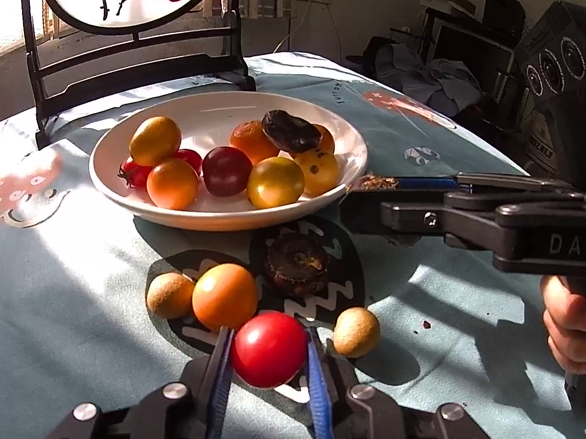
**How wide should I open the fingers to get around the red tomato at x=268, y=353 in m? Number only.**
0.03

**Seen from the camera, which is farther off, the white plate or the red tomato at x=268, y=353?**
white plate

**Calculate the distance from the white plate at x=206, y=118 to the red tomato at x=268, y=353. (Unit: m) Number only.**
0.31

**For this image, determine the depth of the deep-orange fruit at x=224, y=297. (Unit: m) Number only.**
0.15

